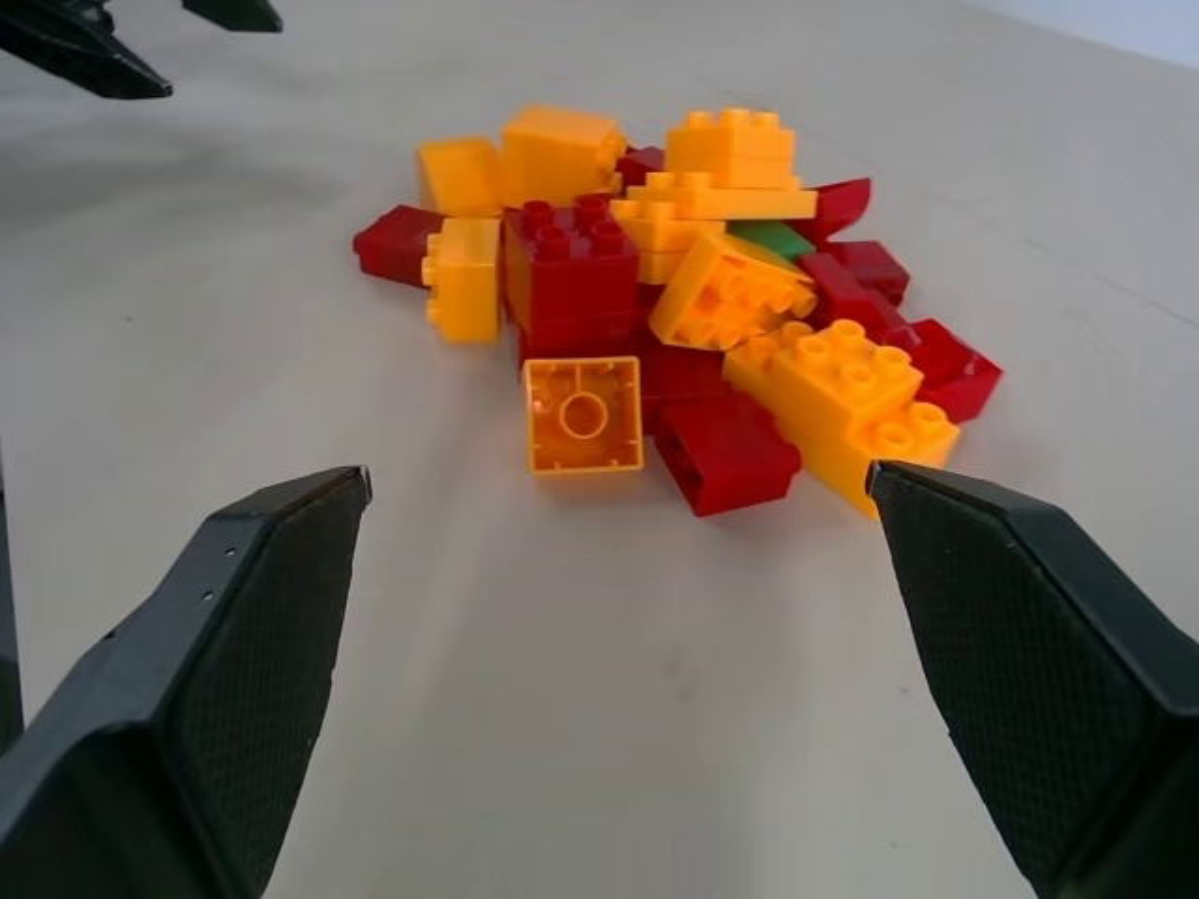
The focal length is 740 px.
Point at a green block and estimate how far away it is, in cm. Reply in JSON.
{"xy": [772, 235], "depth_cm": 23.7}
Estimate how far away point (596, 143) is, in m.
0.26
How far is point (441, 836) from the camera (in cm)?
13.8
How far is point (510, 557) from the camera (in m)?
0.19
